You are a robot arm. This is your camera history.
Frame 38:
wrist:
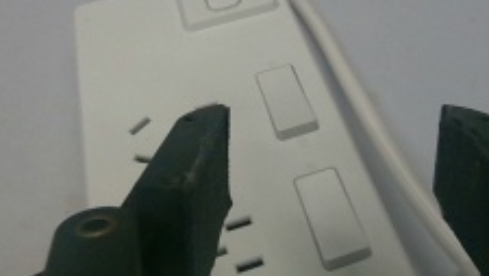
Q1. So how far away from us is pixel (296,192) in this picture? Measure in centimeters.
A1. Approximately 14.3 cm.

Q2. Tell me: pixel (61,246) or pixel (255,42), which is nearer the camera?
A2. Closer: pixel (61,246)

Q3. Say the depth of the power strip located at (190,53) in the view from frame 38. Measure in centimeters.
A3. I'd say 17.9 cm.

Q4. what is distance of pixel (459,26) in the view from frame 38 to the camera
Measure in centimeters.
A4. The depth is 19.9 cm.

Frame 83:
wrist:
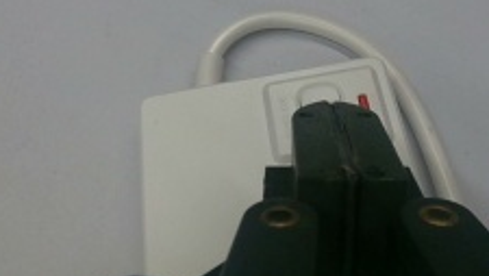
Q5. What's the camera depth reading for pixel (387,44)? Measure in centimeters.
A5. Roughly 18.5 cm from the viewpoint.

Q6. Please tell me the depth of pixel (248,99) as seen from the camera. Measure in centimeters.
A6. The depth is 15.8 cm.

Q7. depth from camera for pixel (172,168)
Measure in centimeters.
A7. Maybe 15.4 cm.

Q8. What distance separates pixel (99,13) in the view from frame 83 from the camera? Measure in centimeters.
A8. Somewhere near 21.1 cm.

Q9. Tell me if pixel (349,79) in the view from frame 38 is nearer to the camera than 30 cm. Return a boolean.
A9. true

